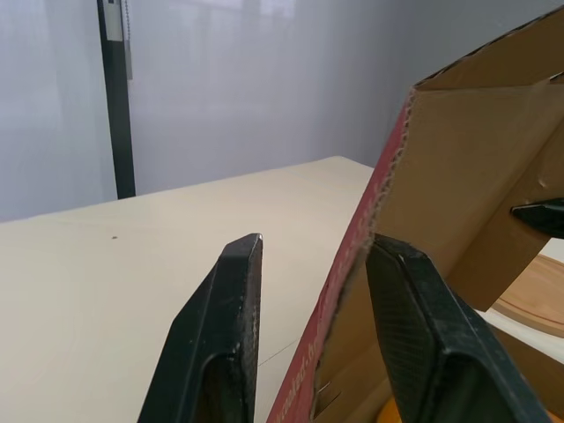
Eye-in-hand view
1. Need the farther of point 38,59 and point 293,18 from the camera. Answer in a sentence.
Point 293,18 sits farther back.
2. How far is point 406,293 from me, looking through this camera? (Unit: mm) No need to be exact. Tell me briefly.
Estimated at 67 mm.
3. Distance from camera: which is greater, point 536,166 or point 94,128? Answer in a sentence.
Point 94,128 is further away.
4. Work out which of point 64,34 and point 498,234 is closer to the camera. Answer in a sentence.
Point 498,234 is the nearer one.
5. Calculate the distance from point 406,293 to point 64,34. (Unit: mm) No need to be exact. Tell me briefly.
Roughly 712 mm.
